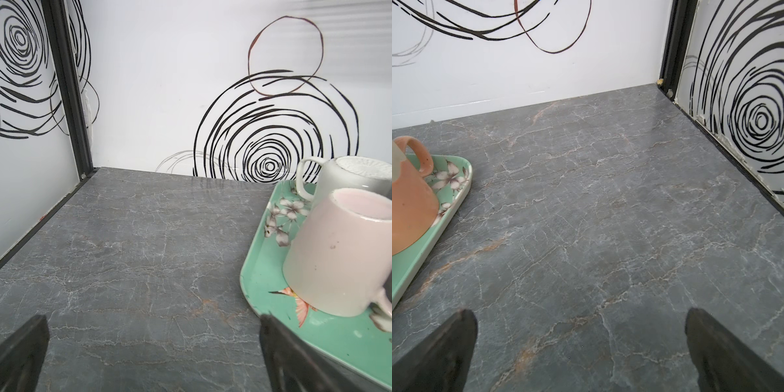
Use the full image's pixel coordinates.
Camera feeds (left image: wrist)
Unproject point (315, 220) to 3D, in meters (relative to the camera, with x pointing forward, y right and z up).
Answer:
(0.245, 0.114, -0.023)

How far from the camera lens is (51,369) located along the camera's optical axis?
170 mm

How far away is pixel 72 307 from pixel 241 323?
178 millimetres

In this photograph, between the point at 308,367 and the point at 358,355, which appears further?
the point at 358,355

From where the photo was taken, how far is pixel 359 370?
21.4 cm

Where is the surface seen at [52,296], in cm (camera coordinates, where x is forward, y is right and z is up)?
(22.1, -16.2, -10.8)

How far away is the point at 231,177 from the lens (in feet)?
1.733

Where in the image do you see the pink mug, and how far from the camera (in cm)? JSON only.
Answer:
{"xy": [344, 251], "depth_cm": 22.3}

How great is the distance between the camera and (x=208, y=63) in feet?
1.437

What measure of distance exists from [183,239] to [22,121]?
0.331 meters

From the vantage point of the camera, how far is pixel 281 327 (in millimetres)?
89

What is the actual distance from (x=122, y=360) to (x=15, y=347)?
154mm

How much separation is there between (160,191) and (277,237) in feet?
0.691

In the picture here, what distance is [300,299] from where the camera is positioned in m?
0.264

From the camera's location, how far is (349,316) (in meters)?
0.255

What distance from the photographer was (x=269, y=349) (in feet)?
0.302

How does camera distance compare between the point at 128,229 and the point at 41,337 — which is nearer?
the point at 41,337

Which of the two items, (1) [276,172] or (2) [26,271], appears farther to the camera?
(1) [276,172]
